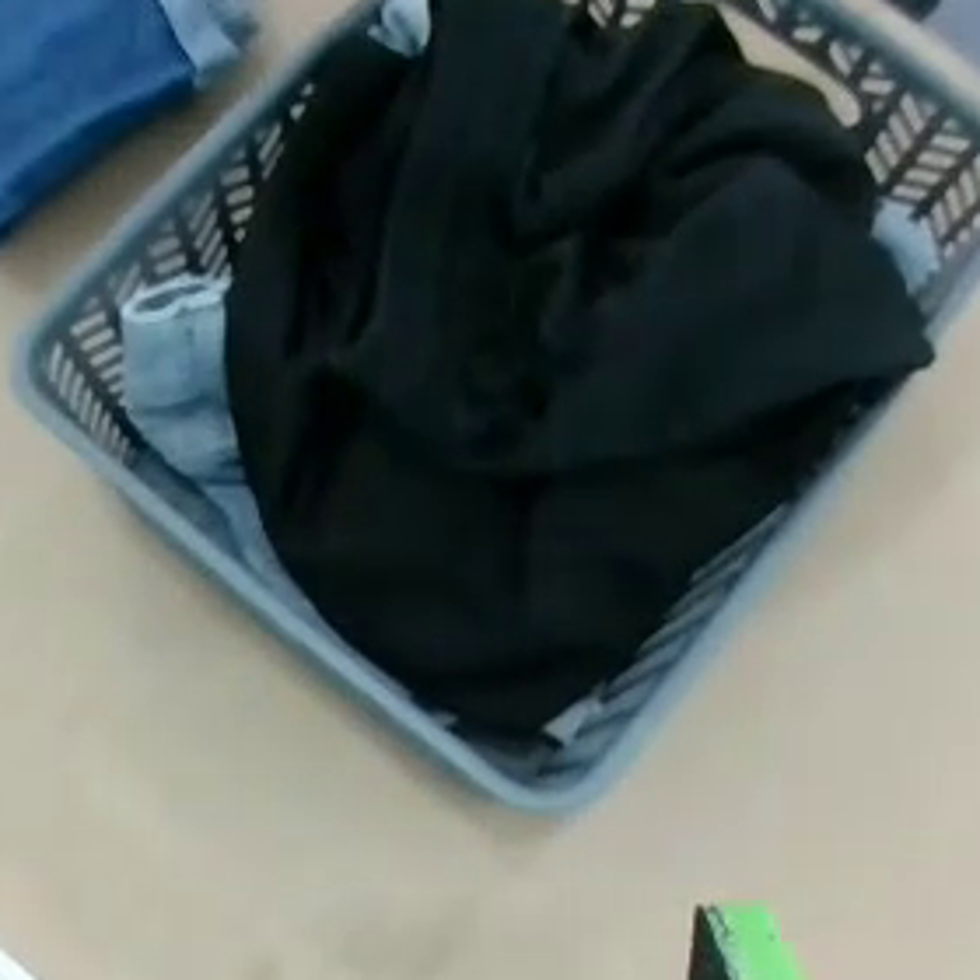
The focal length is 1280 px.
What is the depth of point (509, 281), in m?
0.385
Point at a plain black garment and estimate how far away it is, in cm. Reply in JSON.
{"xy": [565, 309], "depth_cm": 36.3}
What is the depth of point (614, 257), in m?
0.376
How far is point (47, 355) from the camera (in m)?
0.383
